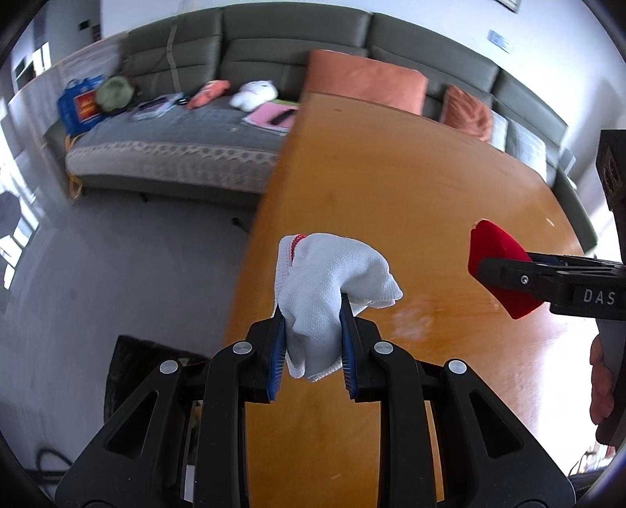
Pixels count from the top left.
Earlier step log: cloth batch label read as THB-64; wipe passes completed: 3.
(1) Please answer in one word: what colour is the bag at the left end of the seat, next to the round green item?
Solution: Blue
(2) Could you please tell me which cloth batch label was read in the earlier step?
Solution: The cloth batch label was THB-64.
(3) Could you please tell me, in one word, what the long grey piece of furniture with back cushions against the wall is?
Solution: Sofa
(4) Can you tell me which is farther away, the spot at (329, 281) or pixel (260, 258)?
Solution: Pixel (260, 258).
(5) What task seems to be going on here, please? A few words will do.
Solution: Wiping a table with a cloth
